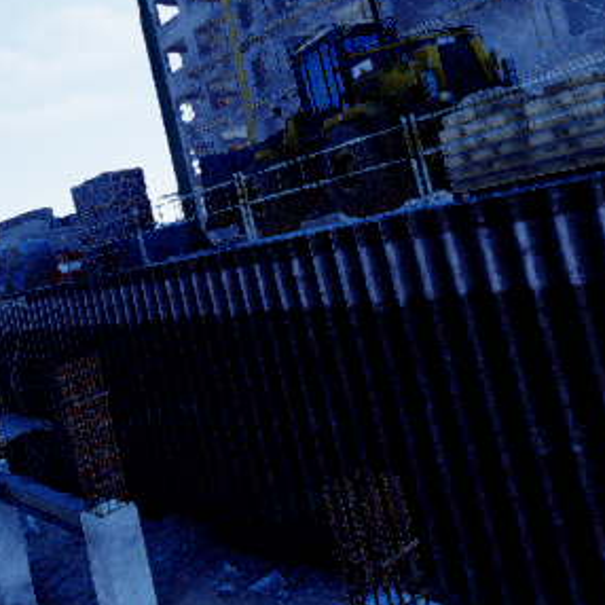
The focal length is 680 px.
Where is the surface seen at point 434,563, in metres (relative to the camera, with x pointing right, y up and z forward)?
(1.86, -3.93, 11.90)

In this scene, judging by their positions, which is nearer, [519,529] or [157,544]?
[519,529]

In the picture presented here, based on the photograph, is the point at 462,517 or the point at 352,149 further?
the point at 352,149

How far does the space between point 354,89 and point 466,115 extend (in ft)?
14.4

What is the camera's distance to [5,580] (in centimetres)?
1341

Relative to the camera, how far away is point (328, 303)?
11.8 metres

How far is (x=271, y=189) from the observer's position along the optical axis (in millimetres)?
16424

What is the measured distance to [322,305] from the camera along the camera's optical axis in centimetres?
1213

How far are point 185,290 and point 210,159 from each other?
6682mm

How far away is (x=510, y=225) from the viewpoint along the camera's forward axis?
9.50 m

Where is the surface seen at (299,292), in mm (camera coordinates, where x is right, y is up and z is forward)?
(-164, 244, 12433)

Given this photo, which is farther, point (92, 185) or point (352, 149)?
point (92, 185)

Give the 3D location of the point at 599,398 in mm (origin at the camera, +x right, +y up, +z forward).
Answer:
(3422, -1045, 9361)

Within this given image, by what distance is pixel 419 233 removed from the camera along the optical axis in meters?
10.3

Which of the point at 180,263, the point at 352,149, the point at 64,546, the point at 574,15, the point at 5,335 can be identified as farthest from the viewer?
the point at 574,15

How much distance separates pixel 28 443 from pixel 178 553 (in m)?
9.59

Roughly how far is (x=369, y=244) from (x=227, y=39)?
37965 millimetres

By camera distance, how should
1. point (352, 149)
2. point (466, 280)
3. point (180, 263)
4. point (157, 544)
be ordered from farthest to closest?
point (157, 544) → point (180, 263) → point (352, 149) → point (466, 280)

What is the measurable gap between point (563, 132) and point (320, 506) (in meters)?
7.66

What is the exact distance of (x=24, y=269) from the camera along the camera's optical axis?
22.7 m

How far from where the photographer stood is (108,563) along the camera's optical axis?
9689 mm

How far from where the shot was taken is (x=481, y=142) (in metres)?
10.6

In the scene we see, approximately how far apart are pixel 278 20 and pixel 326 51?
27.8 meters
